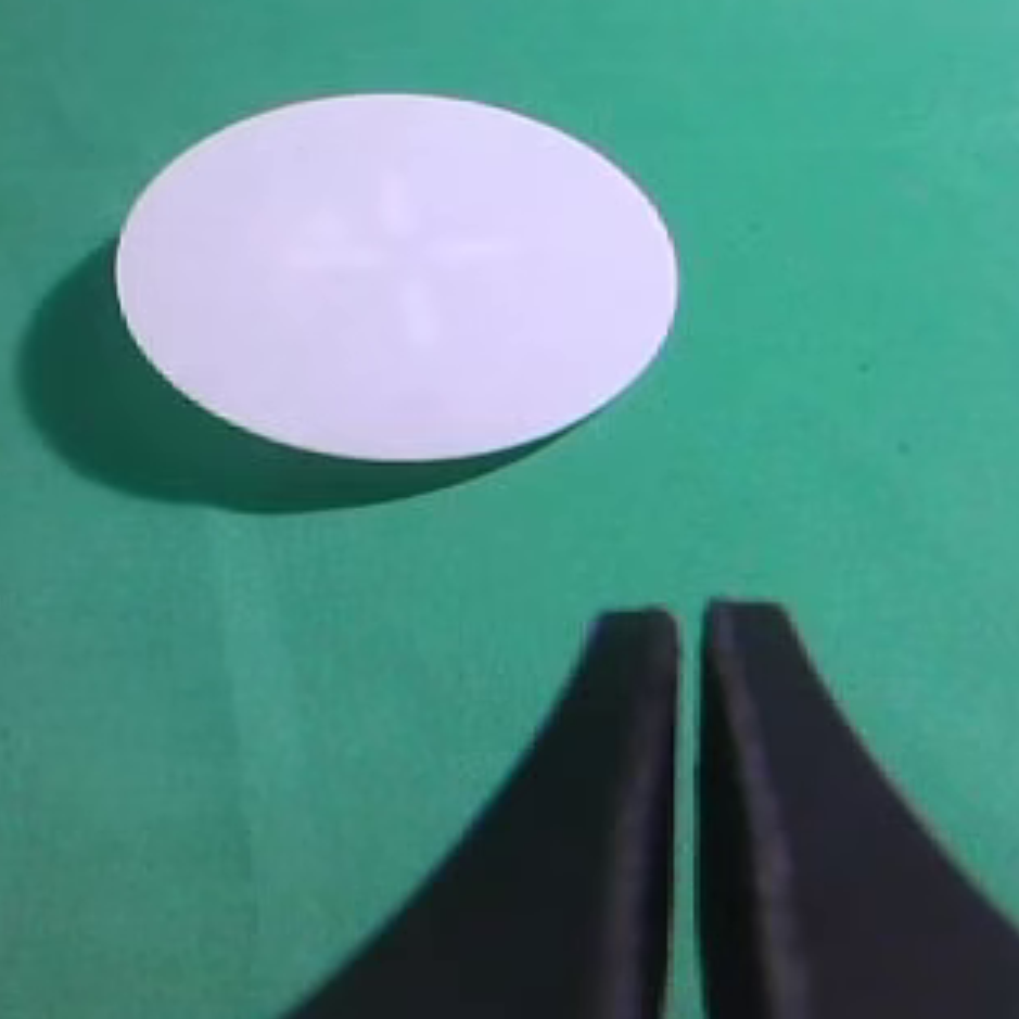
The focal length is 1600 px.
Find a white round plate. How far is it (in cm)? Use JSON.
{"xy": [376, 278], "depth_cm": 34.4}
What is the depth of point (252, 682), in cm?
27.4
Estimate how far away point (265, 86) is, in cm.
41.7
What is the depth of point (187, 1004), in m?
0.233
